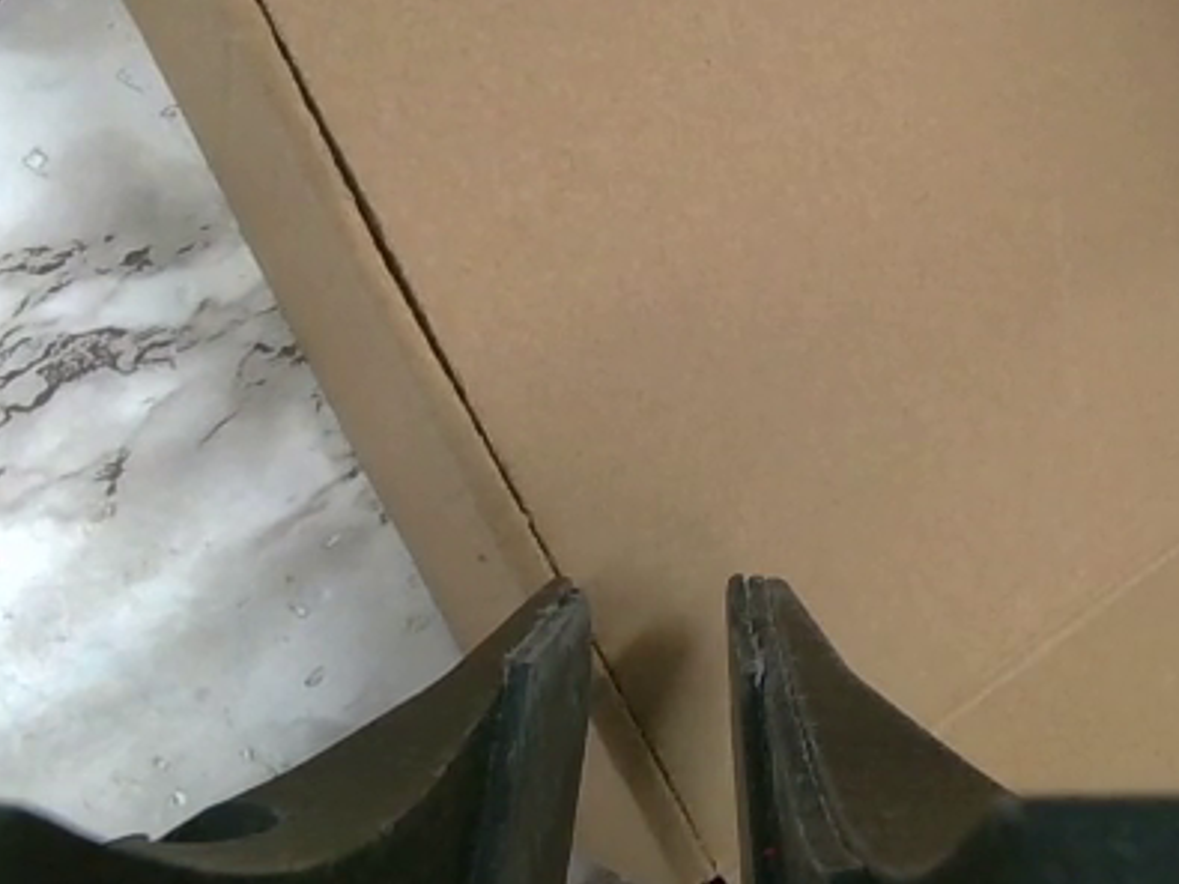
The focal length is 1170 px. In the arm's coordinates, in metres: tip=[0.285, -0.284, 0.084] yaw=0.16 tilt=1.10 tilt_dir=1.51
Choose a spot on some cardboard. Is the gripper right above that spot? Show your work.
Cardboard: pixel (879, 165)
Where the gripper would land: (637, 606)
Error right in the picture ~ 0.038 m
Error up in the picture ~ 0.069 m
Picture right, in the arm's axes = (cos(yaw), sin(yaw)) = (cos(0.16), sin(0.16)) = (0.987, 0.159)
Picture up, in the arm's axes = (-sin(yaw), cos(yaw)) = (-0.159, 0.987)
Move = error right * picture right + error up * picture up = 0.038 * (0.987, 0.159) + 0.069 * (-0.159, 0.987) = (0.027, 0.074) m
Target = tip + move = (0.285, -0.284) + (0.027, 0.074) = (0.312, -0.210) m
Length of the move = sqrt(0.027**2 + 0.074**2) = 0.079 m
Lined up (within 0.02 m)? 0.079 >= 0.02, so no
